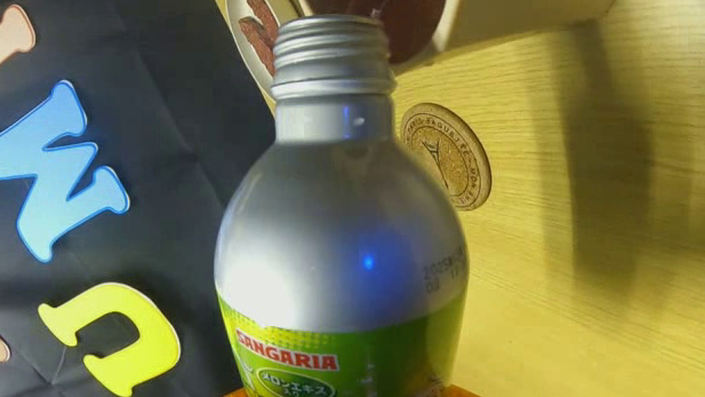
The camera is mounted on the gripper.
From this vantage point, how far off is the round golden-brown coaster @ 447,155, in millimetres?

About 280 mm

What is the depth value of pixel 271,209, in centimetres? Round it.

About 8 cm

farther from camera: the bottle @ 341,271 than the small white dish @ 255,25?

No

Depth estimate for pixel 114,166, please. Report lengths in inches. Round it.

About 24 in

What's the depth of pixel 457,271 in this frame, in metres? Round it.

About 0.08 m

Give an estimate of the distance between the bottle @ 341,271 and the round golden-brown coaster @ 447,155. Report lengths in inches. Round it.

About 9 in

